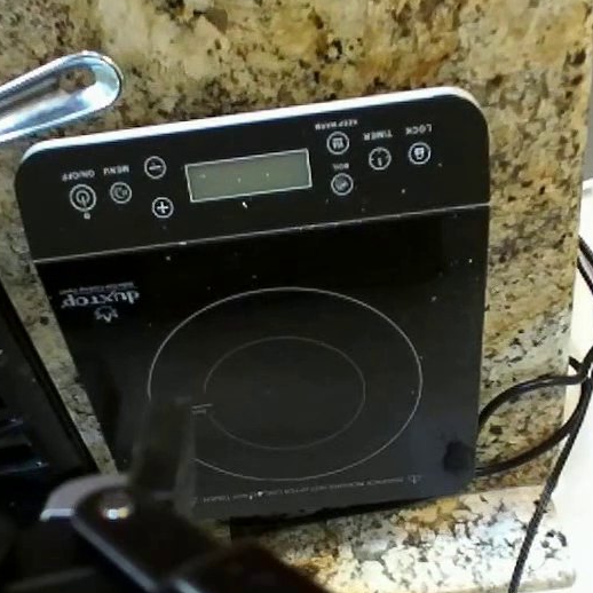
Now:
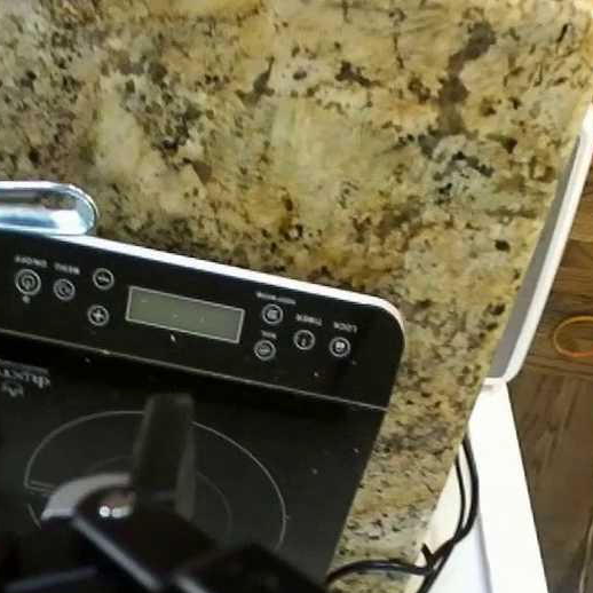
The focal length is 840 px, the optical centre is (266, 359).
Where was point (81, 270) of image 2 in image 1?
[131, 166]
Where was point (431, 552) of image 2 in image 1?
[579, 361]
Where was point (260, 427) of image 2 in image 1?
[364, 271]
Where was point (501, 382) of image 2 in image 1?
out of view
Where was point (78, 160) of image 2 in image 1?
hidden
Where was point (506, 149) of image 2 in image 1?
out of view
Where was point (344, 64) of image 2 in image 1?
out of view
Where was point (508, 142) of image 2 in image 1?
out of view
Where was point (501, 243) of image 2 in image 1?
out of view
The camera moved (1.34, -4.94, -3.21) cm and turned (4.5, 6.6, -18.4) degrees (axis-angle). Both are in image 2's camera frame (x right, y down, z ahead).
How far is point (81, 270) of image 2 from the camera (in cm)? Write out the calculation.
In image 1: (131, 166)
Lens distortion: small
Without the rotation = (131, 166) rotated by (-4.5, -6.6, 18.4) degrees = (93, 182)
Disparity in y = 182 - 270 = -88 px
Pixels from centre = 182 - 359 = -177 px
Depth = (focal length * move down - pixels from centre * move ahead) / disparity = (840 * (-4.94) - (-177) * (-3.21)) / (-88) = (-4149.6 - 568.17) / (-88) = -4717.77 / (-88) = 53.6 cm
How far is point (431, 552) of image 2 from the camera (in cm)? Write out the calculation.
In image 1: (579, 361)
Lens distortion: small
Without the rotation = (579, 361) rotated by (-4.5, -6.6, 18.4) degrees = (450, 506)
Disparity in y = 506 - 552 = -46 px
Pixels from centre = 506 - 359 = 147 px
Depth = (focal length * move down - pixels from centre * move ahead) / disparity = (840 * (-4.94) - 147 * (-3.21)) / (-46) = (-4149.6 - (-471.87)) / (-46) = -3677.73 / (-46) = 80.0 cm
